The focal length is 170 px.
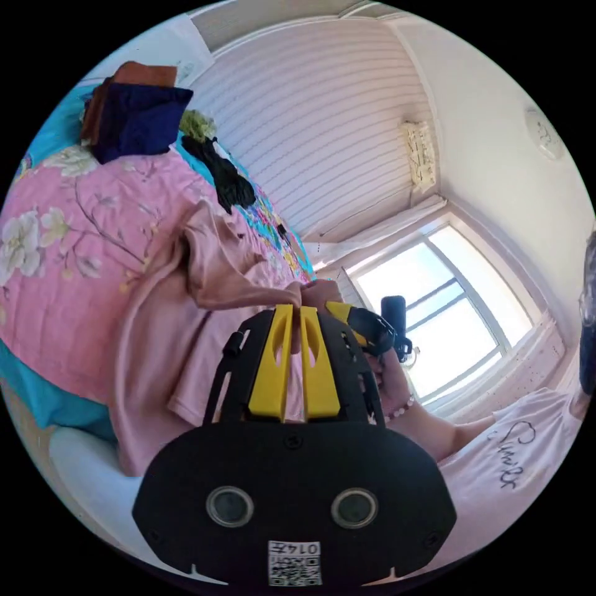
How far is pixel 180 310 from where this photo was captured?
294mm

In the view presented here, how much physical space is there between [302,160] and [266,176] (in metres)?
0.464

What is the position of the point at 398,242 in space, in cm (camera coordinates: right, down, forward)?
(158.9, -98.6, 245.0)

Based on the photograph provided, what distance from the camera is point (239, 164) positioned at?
1.515 m

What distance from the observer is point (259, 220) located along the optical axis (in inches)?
46.34

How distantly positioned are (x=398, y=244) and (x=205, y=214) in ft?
9.337

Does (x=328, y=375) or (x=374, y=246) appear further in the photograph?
(x=374, y=246)

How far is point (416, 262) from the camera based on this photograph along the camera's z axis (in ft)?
7.765

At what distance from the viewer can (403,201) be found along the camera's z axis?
7.562 feet

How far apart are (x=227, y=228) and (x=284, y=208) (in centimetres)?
183.9

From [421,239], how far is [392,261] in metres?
0.705

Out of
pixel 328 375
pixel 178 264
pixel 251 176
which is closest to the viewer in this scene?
pixel 328 375

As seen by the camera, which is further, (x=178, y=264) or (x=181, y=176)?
(x=181, y=176)

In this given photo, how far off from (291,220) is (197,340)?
233.8 cm

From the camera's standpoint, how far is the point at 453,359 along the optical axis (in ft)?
5.263

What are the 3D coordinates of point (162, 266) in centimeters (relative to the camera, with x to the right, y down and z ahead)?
(-29.2, -8.0, 29.8)

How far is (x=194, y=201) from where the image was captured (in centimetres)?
50.0

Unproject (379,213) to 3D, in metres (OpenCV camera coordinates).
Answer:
(1.279, -1.467, 2.444)

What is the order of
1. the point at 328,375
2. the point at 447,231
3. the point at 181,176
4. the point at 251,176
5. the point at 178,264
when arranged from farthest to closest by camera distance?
the point at 447,231 > the point at 251,176 > the point at 181,176 > the point at 178,264 > the point at 328,375

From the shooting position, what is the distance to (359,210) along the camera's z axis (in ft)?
7.695

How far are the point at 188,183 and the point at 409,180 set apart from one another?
2.963 m

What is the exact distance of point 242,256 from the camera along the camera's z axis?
0.649m

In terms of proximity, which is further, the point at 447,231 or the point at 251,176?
the point at 447,231
